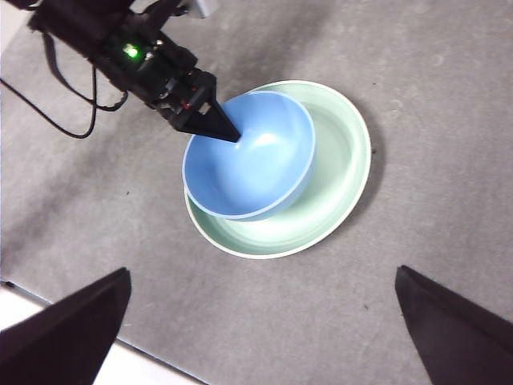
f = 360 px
Operator: How far is the blue bowl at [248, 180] from my fingertips in cm? Format: JSON
Robot: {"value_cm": 26.7}
Operator: how much left or right till im lined up with the green plate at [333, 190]
Answer in cm. Format: JSON Count right as positive.
Robot: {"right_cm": 6.9}
Operator: Estimate how much forward motion is left before the fingertips draw even with the green plate. Answer in cm. Format: JSON
Robot: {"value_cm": 22.6}
